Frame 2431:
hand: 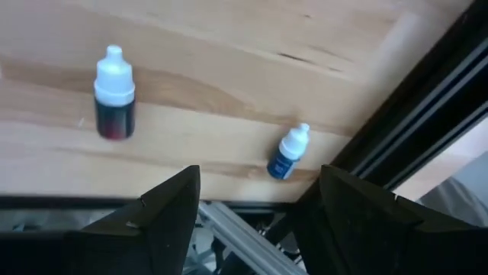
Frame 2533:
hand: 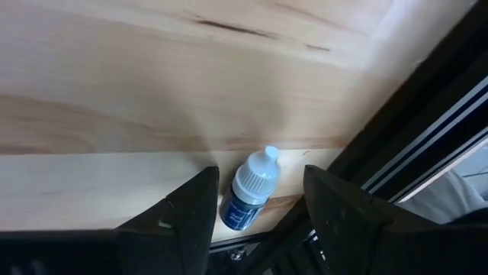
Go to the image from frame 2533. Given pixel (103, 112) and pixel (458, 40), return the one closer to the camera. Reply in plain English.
The nearer one is pixel (103, 112).
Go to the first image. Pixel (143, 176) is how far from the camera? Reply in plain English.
Roughly 0.184 metres from the viewpoint.
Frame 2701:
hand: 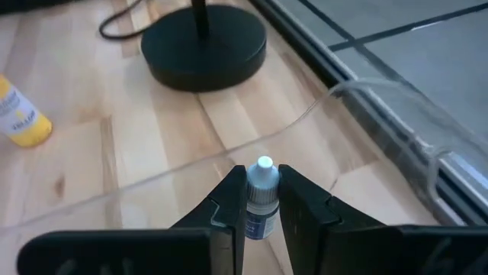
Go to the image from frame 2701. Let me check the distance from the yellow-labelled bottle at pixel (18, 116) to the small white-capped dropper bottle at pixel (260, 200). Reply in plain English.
Roughly 0.238 metres in a straight line.
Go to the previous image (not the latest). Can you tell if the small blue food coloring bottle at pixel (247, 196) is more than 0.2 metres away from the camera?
no
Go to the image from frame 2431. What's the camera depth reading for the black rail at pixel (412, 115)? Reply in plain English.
The depth is 0.171 metres.
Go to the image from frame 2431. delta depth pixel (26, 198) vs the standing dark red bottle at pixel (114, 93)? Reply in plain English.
0.061 metres farther.
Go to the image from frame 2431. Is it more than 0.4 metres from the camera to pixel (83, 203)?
no
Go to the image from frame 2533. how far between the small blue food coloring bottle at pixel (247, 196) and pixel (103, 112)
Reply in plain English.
About 0.064 metres.
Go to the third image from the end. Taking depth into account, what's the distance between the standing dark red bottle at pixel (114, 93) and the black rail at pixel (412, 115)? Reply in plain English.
Roughly 0.187 metres.
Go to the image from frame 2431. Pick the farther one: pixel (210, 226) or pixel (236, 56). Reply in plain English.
It's pixel (210, 226).
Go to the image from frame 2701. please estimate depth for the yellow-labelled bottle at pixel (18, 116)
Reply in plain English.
Roughly 0.215 metres from the viewpoint.
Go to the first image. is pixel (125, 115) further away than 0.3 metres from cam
no
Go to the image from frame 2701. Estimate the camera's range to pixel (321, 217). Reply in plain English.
Close to 0.063 metres.
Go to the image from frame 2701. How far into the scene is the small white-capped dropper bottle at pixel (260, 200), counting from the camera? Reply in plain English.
Around 0.099 metres.
